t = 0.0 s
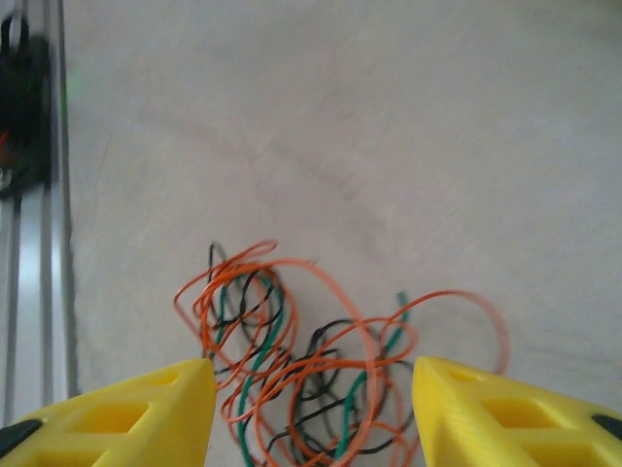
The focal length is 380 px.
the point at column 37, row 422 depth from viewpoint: 6 centimetres
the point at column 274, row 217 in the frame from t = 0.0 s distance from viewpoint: 24 centimetres
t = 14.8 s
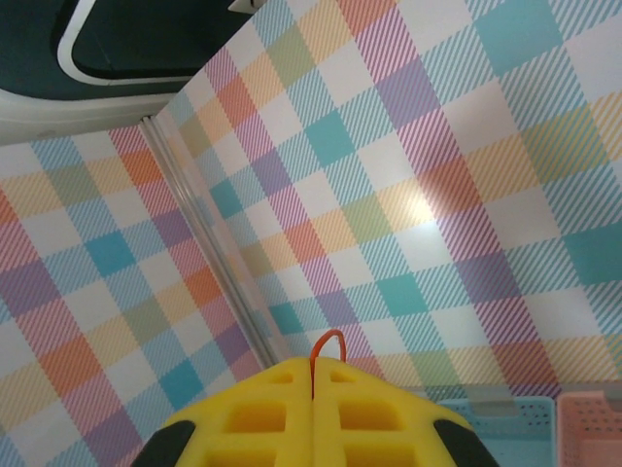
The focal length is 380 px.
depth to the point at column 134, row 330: 85 centimetres
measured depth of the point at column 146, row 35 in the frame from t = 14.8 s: 285 centimetres
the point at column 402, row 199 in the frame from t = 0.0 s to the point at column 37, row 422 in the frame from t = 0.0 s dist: 20 centimetres
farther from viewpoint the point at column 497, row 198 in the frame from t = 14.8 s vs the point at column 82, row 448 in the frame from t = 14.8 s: The point at column 82, row 448 in the frame from t = 14.8 s
